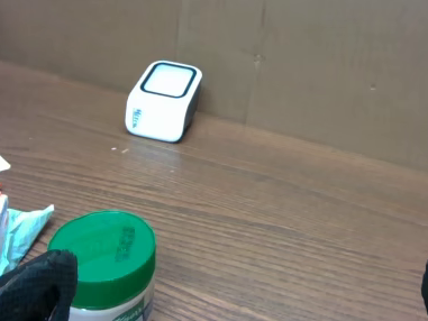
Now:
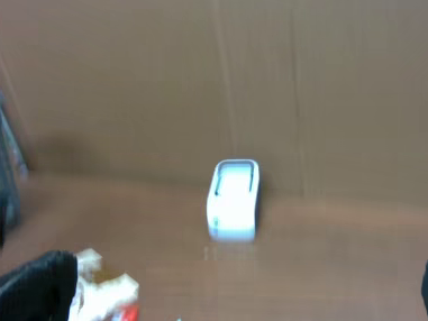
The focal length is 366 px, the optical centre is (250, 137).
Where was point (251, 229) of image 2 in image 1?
[177, 133]
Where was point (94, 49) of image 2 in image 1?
out of view
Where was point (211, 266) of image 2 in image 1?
[116, 163]
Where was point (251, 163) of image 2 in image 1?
[193, 70]
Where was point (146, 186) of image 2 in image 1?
[59, 80]
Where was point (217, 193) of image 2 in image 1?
[144, 89]
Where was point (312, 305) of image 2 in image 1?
[233, 221]
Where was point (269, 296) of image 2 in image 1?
[181, 204]
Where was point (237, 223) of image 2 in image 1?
[161, 125]
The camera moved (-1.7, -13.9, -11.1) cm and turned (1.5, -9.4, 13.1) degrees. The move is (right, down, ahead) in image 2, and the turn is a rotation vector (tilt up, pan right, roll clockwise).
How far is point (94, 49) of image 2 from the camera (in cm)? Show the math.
In image 1: out of view, so can't triangulate
Estimated depth ~ 79.9 cm
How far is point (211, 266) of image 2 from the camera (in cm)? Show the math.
In image 1: (116, 163)
Lens distortion: small
With the camera's turn undone = (116, 163) rotated by (-1.5, 9.4, -13.1) degrees = (190, 193)
Disparity in y = 193 - 266 = -73 px
Pixels from centre = 193 - 137 = 56 px
Depth = (focal length * move down - pixels from centre * move ahead) / disparity = (366 * (-13.9) - 56 * (-11.1)) / (-73) = (-5087.4 - (-621.6)) / (-73) = -4465.8 / (-73) = 61.2 cm
